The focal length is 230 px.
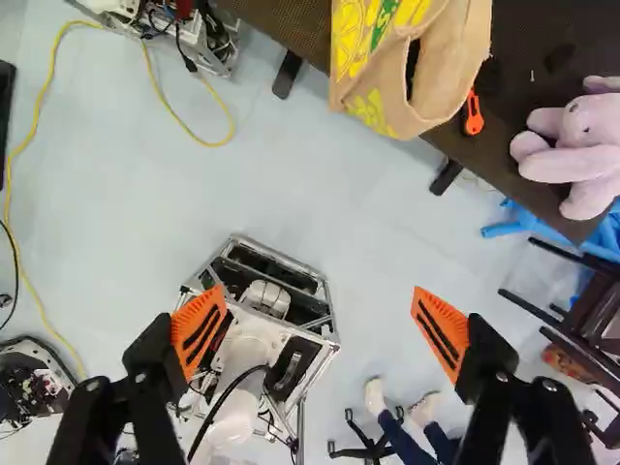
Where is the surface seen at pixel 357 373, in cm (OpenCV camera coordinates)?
(26.8, 89.3, 156.7)

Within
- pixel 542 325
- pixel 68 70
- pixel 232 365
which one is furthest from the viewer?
pixel 542 325

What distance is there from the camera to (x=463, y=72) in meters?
0.23

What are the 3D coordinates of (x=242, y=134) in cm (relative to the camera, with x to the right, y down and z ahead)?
(-34.2, -48.6, 104.5)

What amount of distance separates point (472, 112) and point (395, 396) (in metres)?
1.84

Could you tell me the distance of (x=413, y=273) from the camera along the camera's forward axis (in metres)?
1.34

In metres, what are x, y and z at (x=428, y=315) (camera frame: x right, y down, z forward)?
(0.073, 0.049, 0.152)

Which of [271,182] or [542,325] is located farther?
[542,325]

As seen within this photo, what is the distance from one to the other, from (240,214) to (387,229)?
2.521ft

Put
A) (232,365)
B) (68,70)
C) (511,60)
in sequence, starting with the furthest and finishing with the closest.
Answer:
(68,70) > (232,365) > (511,60)

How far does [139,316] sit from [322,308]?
111.8 cm

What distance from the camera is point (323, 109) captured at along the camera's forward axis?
102.9 cm

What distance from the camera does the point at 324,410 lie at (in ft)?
5.47

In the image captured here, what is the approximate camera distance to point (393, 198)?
3.872ft

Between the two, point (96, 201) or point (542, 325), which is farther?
point (542, 325)

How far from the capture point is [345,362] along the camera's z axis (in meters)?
1.53

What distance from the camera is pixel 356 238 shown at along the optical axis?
124.7 centimetres

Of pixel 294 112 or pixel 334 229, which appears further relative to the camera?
pixel 334 229

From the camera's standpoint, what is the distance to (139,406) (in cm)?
9.3

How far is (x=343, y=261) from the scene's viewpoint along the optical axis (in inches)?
50.62

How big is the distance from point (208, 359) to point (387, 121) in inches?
32.78

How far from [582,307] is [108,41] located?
2.26 m

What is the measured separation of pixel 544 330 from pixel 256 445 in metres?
2.19
